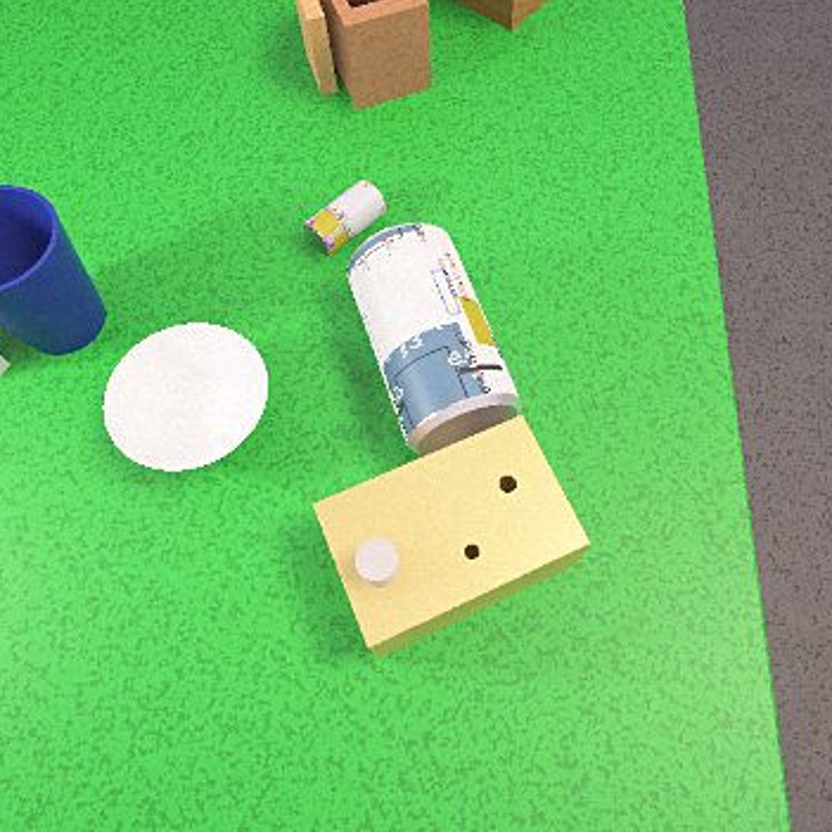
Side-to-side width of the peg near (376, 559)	1.9 centimetres
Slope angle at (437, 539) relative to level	0°
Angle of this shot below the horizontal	67°
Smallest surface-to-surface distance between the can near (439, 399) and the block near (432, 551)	0.7 centimetres
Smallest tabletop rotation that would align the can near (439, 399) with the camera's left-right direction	71°
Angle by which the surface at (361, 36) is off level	90°
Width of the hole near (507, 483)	0.9 centimetres
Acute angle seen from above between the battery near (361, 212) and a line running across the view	44°
